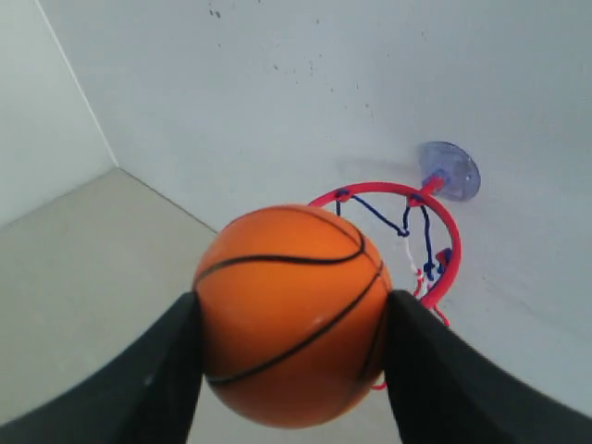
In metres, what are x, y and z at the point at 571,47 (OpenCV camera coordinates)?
(0.116, -0.065, 0.193)

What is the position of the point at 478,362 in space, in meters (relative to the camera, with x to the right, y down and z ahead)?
(0.034, 0.029, 0.085)

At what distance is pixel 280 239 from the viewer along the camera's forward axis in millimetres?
108

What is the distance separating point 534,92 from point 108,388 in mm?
216

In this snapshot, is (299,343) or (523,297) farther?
(523,297)

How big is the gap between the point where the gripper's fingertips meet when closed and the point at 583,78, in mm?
167

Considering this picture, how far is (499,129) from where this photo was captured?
0.779ft

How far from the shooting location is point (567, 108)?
0.207m

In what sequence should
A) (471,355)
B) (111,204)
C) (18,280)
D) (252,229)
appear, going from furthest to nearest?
(111,204) → (18,280) → (252,229) → (471,355)

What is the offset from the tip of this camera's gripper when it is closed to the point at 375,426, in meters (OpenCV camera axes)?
(0.069, 0.160, 0.274)

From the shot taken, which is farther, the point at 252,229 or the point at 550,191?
the point at 550,191

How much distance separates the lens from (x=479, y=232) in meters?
0.284

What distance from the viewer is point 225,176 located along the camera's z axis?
1.783 ft

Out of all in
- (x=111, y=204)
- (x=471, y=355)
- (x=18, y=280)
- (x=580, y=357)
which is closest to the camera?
(x=471, y=355)

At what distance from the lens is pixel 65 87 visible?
815 mm

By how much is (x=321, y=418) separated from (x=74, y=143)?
880mm

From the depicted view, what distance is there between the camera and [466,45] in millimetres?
228

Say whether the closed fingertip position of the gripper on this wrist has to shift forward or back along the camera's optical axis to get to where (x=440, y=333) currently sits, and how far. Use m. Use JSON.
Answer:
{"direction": "back", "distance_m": 0.025}

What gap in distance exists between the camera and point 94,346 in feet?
1.770

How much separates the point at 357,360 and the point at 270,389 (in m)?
0.021

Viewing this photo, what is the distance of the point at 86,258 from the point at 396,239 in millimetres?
533

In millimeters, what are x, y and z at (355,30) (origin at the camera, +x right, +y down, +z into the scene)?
(37, -104, 277)

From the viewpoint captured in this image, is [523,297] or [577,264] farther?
[523,297]

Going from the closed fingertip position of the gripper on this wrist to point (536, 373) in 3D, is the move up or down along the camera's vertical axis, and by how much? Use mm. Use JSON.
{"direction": "down", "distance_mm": 81}

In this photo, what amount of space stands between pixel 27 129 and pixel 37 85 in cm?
7.7

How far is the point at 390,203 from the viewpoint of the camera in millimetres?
314

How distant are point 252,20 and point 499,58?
0.647ft
